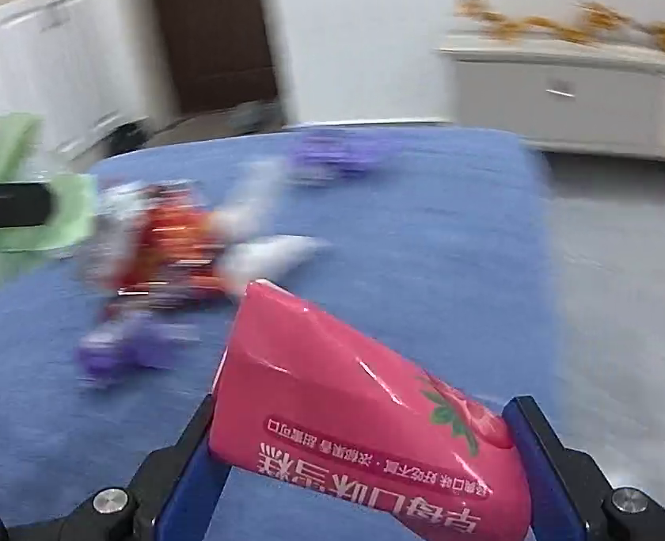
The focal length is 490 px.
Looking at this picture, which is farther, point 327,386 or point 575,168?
point 575,168

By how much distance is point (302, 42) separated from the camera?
1568mm

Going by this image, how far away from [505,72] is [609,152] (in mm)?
385

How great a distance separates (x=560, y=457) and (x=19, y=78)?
2272 mm

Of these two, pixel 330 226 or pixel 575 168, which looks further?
pixel 575 168

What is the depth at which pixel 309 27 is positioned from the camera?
152.9cm

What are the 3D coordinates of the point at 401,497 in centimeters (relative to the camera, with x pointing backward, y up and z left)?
(-8.3, -4.2, -1.2)

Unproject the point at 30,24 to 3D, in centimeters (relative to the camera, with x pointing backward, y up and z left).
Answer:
(-163.9, 108.0, 135.1)

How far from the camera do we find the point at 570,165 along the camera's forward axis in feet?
4.575

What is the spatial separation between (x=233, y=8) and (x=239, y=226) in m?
2.229

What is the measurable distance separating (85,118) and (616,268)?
230.5 cm

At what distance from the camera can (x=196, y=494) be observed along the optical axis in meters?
0.080

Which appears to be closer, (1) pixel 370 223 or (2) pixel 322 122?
(1) pixel 370 223

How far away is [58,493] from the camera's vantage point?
200 millimetres

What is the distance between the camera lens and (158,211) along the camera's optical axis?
327 millimetres

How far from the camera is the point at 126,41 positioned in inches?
83.09

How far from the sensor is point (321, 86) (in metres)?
1.654
